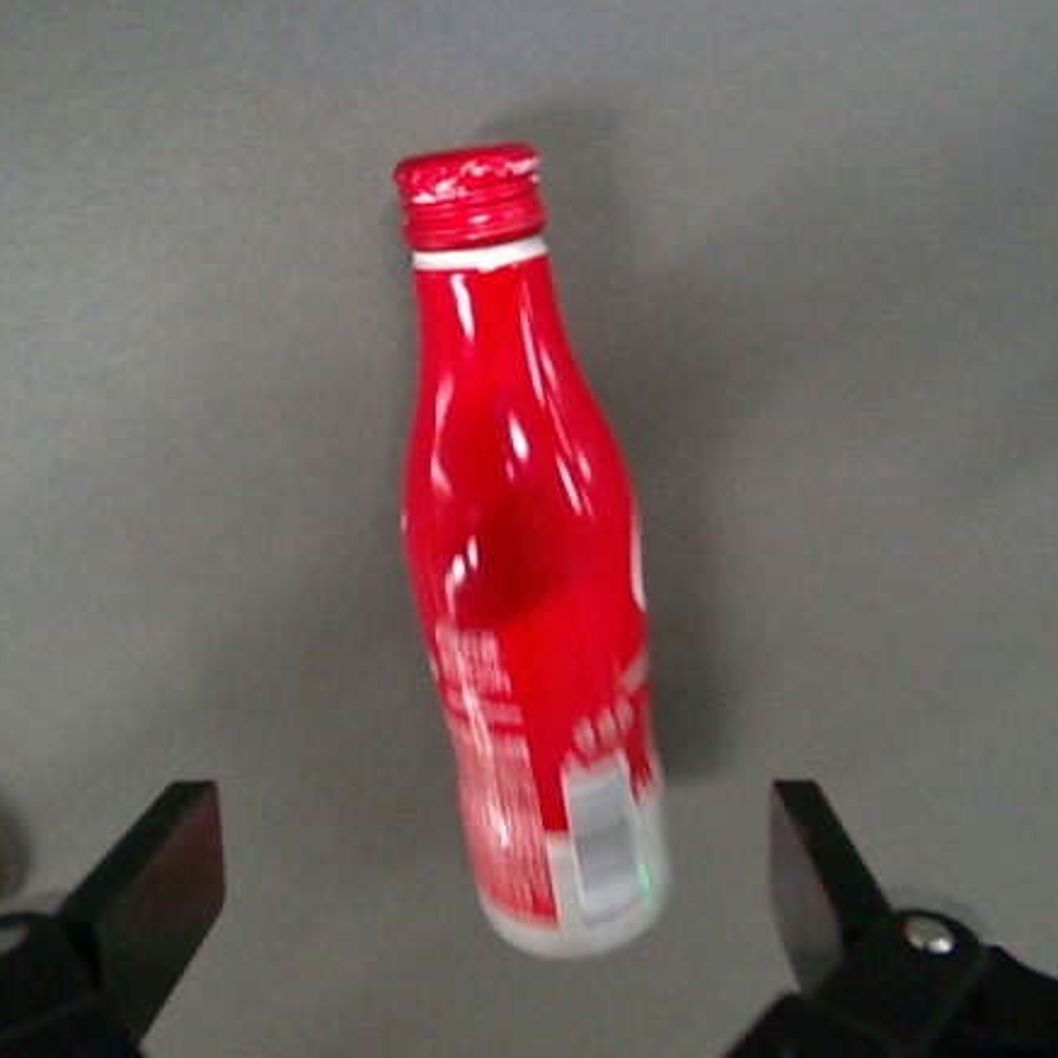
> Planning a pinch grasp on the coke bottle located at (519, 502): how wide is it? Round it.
5 centimetres.
